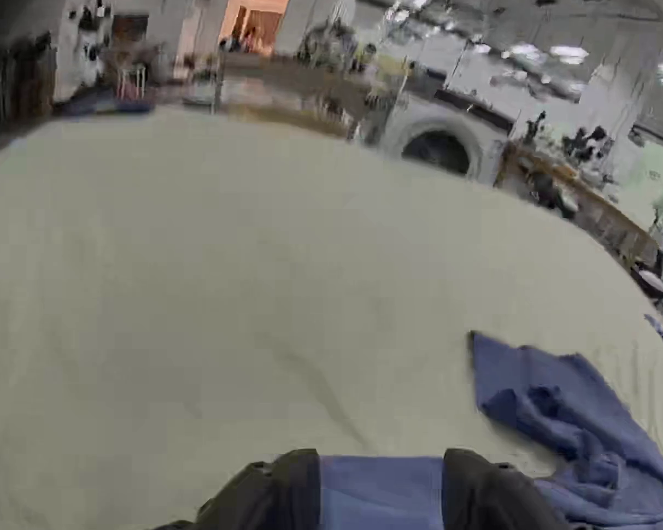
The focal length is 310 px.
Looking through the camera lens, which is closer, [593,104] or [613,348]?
[613,348]

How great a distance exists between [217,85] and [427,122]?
1.091m

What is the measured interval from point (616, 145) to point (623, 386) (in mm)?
7212

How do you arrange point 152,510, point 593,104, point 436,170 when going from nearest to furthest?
point 152,510, point 436,170, point 593,104

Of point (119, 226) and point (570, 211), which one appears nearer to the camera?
point (119, 226)

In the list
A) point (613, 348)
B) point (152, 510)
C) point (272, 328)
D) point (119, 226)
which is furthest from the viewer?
point (613, 348)

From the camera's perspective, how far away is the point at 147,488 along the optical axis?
0.459 ft

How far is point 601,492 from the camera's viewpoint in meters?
0.151

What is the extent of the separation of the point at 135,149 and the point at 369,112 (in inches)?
51.07

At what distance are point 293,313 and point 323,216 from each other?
206mm

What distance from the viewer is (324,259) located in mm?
372

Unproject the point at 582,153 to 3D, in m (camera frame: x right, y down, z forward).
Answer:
(3.320, -1.715, 3.186)

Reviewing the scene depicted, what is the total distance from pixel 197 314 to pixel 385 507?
21.6 centimetres

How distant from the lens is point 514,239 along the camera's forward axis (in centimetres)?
64.1

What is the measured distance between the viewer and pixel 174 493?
14.3 centimetres

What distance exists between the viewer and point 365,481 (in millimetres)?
177

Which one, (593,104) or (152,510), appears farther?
(593,104)

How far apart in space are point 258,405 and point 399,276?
243mm

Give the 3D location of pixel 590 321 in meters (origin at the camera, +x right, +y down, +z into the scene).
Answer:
(0.492, 0.090, 0.449)

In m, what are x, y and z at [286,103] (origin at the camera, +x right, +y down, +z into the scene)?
(-0.296, -0.995, 1.774)

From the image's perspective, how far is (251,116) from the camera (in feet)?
4.822

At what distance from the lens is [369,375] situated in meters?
0.254

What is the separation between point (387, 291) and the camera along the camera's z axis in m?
0.355
